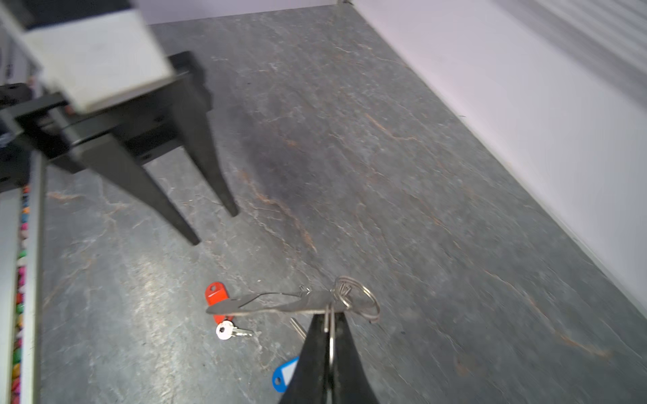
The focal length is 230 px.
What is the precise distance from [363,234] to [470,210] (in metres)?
0.196

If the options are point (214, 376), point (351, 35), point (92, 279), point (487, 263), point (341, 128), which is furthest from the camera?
point (351, 35)

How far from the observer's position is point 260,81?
1.534ft

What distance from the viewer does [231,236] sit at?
31.1 cm

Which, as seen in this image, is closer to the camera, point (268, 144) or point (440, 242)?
point (440, 242)

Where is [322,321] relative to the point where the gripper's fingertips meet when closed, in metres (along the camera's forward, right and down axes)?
(-0.010, 0.000, -0.006)

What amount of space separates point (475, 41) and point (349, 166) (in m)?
0.357

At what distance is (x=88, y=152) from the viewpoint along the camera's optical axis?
120 millimetres

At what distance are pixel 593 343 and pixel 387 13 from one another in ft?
2.407

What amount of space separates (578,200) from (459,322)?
0.309m

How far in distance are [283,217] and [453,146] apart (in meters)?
0.356

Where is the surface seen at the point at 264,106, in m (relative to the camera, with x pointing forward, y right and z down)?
(0.435, -0.121, -0.158)

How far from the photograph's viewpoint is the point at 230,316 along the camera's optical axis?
0.266m

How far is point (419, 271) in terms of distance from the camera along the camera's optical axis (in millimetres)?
323

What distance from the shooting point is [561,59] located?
1.178 feet

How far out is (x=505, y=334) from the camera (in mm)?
299

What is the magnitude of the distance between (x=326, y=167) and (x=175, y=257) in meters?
0.247

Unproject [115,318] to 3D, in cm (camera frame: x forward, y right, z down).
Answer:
(25.2, -23.5, 13.0)

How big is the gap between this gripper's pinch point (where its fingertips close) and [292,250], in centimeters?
22.4

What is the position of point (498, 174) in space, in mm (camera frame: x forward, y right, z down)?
(434, 327, -35)

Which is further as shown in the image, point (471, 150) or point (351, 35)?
point (351, 35)

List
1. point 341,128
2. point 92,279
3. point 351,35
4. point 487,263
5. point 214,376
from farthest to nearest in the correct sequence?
1. point 351,35
2. point 341,128
3. point 487,263
4. point 92,279
5. point 214,376

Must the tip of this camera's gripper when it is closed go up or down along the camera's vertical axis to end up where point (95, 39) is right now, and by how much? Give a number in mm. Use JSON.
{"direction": "up", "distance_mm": 95}

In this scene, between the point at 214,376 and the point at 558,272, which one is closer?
the point at 214,376

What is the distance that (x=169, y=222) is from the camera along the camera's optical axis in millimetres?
147

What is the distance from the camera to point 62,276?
264 millimetres

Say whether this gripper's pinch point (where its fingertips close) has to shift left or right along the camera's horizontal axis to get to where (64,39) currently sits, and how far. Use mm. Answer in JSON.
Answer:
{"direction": "left", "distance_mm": 76}
